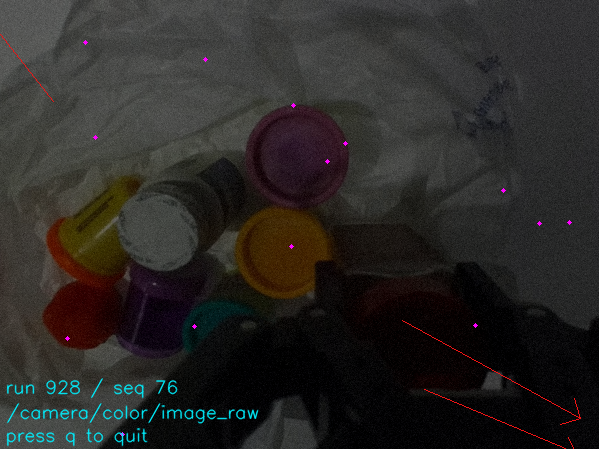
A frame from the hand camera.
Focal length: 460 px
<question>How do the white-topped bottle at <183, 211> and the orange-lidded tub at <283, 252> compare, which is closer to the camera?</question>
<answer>The white-topped bottle.</answer>
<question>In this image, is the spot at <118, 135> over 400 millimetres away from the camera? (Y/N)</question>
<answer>N.</answer>
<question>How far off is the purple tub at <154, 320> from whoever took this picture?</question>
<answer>Roughly 285 millimetres.</answer>
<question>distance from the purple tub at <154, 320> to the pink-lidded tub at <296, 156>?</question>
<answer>Roughly 141 millimetres.</answer>
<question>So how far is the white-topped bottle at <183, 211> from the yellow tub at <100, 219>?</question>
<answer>Roughly 82 millimetres.</answer>
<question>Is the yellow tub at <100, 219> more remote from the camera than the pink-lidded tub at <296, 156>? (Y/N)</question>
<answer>Y.</answer>
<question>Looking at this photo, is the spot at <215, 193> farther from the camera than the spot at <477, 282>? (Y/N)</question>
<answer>Y.</answer>
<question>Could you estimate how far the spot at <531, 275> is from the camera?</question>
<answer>Roughly 286 millimetres.</answer>
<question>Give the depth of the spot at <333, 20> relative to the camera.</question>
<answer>Roughly 217 millimetres.</answer>
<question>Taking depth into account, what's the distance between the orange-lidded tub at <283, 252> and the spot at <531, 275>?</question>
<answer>Roughly 162 millimetres.</answer>
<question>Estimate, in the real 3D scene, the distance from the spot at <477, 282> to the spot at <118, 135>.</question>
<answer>Roughly 212 millimetres.</answer>
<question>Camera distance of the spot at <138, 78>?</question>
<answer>Roughly 242 millimetres.</answer>
